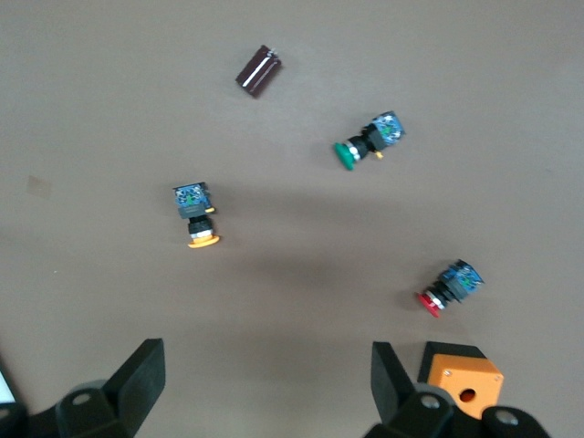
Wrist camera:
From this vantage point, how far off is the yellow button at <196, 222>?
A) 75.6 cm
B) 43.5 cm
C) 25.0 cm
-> B
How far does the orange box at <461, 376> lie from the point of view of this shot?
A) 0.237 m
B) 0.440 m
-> B
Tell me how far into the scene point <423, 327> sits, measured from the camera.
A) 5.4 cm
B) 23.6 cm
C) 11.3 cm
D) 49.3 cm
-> D
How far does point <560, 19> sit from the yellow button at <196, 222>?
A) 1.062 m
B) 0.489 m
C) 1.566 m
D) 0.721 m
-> B
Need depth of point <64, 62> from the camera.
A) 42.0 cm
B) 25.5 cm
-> A
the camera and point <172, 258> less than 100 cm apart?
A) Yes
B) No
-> A
